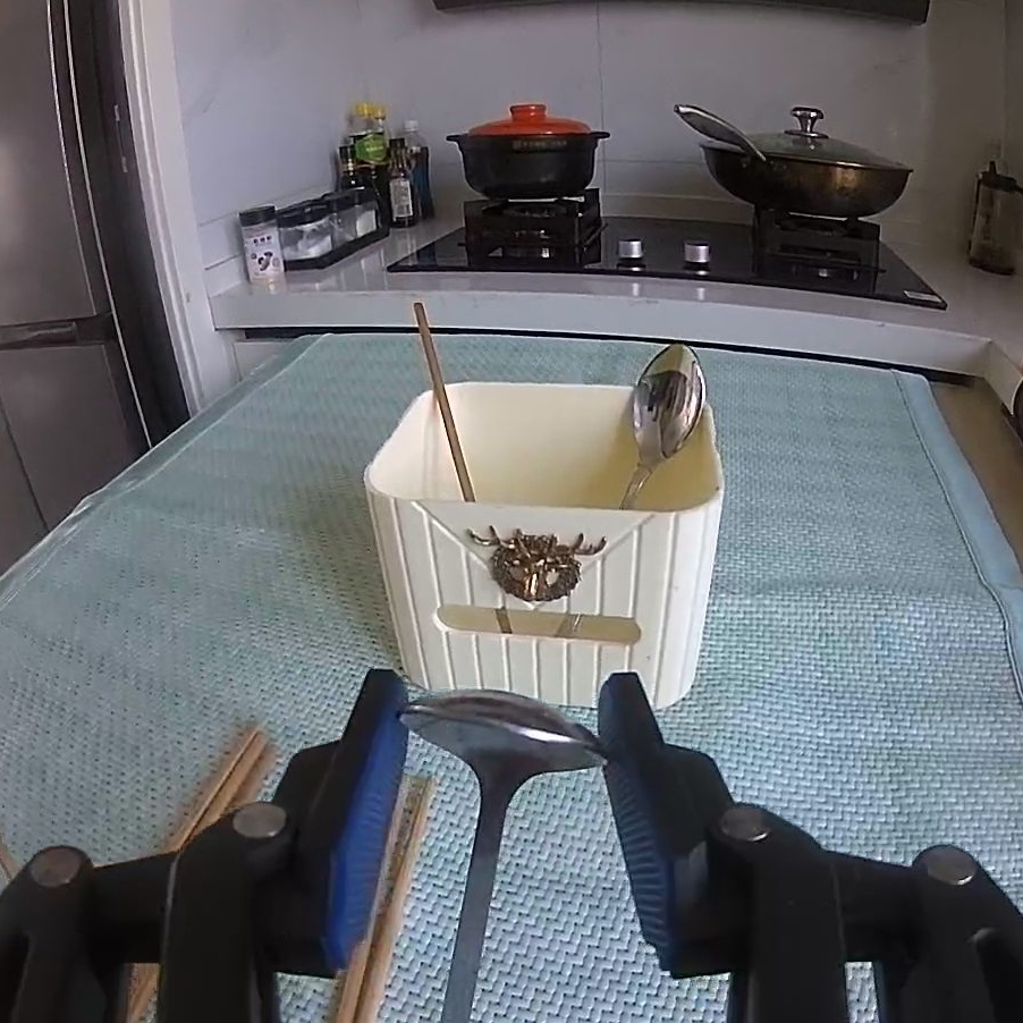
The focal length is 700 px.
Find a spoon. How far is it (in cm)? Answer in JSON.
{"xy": [513, 740], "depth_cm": 10.3}
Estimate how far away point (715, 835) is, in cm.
7.4
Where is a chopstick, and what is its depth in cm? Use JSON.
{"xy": [362, 986], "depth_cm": 22.4}
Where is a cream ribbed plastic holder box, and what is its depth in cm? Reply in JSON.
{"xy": [551, 453], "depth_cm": 40.4}
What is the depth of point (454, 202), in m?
1.32
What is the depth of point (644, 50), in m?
1.06
